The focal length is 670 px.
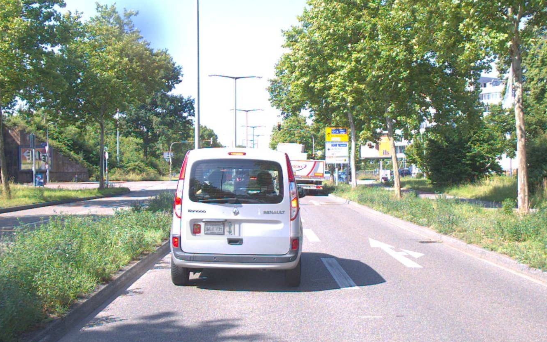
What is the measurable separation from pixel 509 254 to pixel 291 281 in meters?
5.07

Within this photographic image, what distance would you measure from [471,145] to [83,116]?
1120 inches

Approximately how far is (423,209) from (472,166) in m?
28.6

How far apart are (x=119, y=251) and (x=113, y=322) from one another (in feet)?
10.1

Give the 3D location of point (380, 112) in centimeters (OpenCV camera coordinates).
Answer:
(543, -283, 3387)

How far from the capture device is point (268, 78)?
58806 mm

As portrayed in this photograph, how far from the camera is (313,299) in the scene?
7.92 m

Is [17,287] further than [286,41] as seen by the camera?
No

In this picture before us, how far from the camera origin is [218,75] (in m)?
65.3

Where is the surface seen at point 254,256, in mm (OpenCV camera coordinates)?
(-222, 978, 7994)

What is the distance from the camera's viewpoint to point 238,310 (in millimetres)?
7232

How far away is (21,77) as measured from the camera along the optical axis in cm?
3018

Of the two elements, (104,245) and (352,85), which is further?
(352,85)

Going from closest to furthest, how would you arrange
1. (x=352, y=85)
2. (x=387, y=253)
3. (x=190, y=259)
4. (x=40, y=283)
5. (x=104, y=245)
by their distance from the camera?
(x=40, y=283)
(x=190, y=259)
(x=104, y=245)
(x=387, y=253)
(x=352, y=85)

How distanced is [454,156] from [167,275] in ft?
132

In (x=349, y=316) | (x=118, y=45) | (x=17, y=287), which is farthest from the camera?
(x=118, y=45)

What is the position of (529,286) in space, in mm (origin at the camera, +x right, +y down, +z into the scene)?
(3488, 1496, 9112)

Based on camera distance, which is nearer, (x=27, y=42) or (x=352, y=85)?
(x=27, y=42)

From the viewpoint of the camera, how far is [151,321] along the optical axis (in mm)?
7497

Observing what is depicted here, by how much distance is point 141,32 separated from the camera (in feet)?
163

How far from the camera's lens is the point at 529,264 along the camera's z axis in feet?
34.8

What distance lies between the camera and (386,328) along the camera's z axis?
258 inches

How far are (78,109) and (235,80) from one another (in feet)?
65.2
